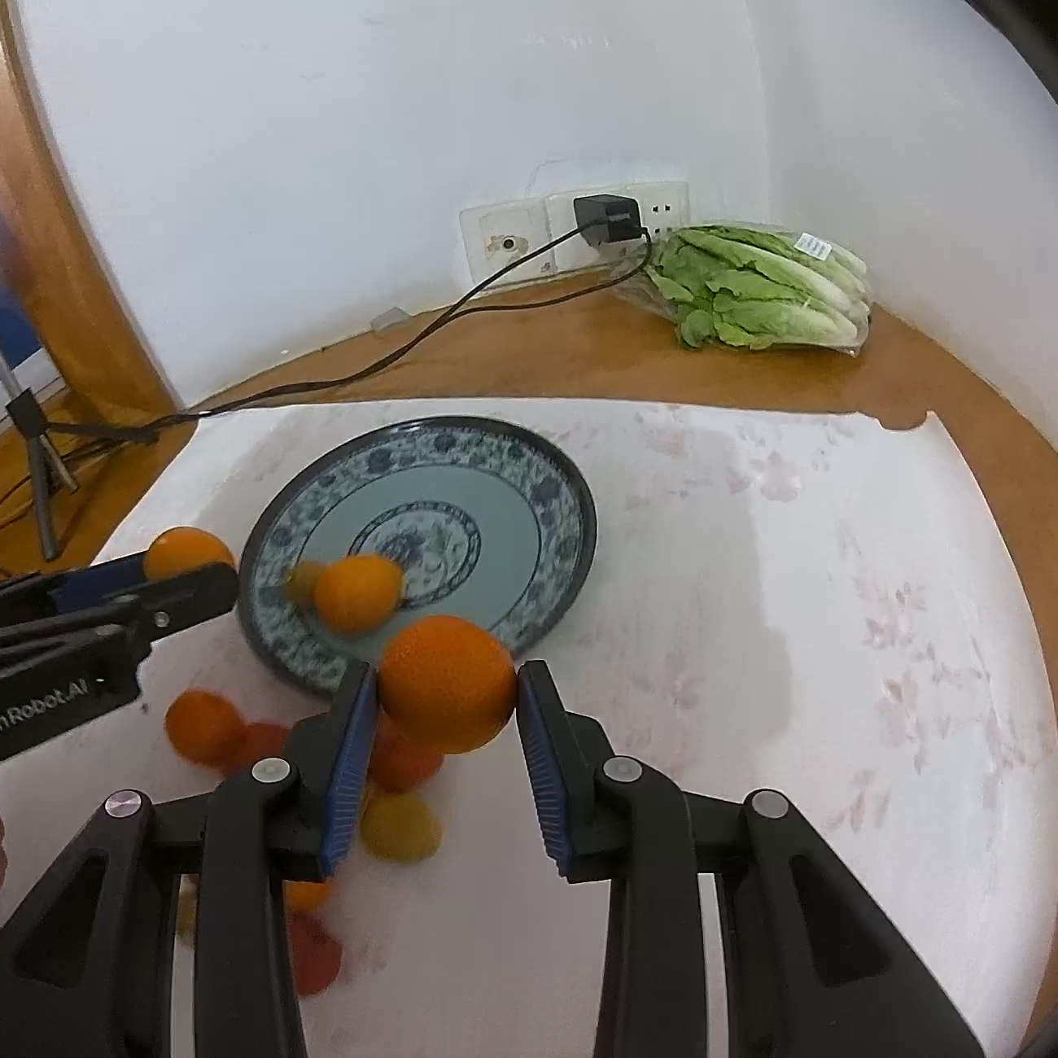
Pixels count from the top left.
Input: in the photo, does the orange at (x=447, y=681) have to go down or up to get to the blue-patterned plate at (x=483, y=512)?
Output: Up.
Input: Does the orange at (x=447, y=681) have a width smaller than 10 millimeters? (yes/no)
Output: No.
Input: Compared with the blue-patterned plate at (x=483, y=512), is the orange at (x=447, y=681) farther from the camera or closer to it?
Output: Closer.
